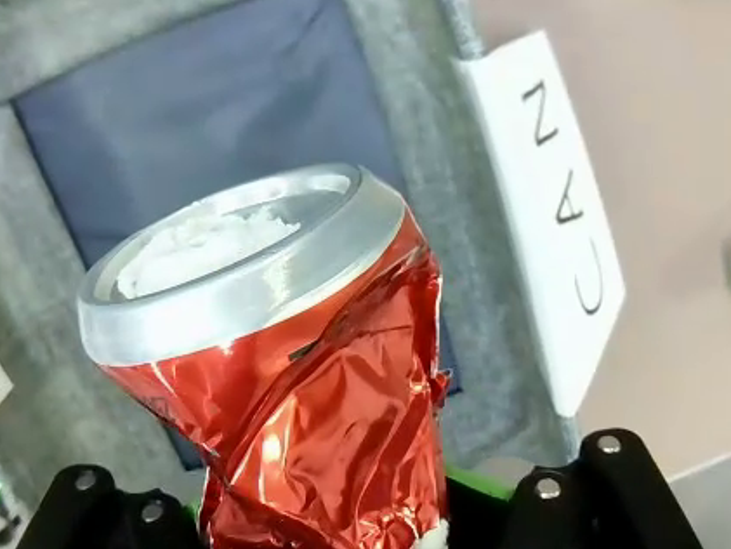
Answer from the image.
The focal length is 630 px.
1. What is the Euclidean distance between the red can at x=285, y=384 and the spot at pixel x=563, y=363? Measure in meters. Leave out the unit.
0.143
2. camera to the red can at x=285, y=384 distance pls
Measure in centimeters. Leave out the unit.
9.3
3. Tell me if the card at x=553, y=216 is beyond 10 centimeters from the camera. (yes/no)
Yes
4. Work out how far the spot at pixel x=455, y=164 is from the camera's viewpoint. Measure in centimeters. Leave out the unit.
26.7
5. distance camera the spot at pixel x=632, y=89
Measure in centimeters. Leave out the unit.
27.9
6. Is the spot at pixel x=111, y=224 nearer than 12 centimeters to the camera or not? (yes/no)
No
